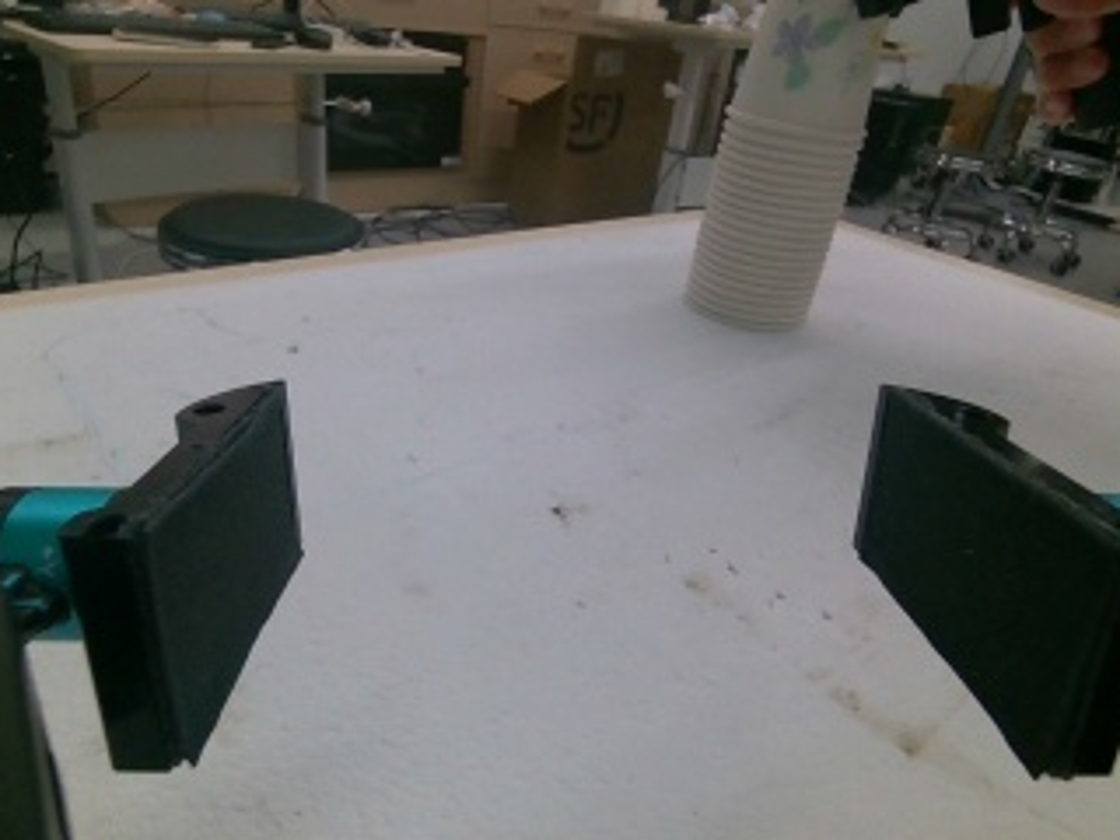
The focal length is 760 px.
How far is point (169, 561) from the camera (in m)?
0.07
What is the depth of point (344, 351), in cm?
34.7
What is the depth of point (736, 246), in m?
0.41
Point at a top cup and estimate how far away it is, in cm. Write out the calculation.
Position in the image: (806, 78)
Edges: (755, 47), (871, 73)
Size in pixels = √((871 - 755)² + (73 - 47)²) = 119 px
Actual size ≈ 5.7 cm
Depth = focal length · actual size / size in pixels = 760 · 5.7 / 119 = 36.4 cm
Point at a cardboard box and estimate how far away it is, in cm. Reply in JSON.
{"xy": [589, 113], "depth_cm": 258.8}
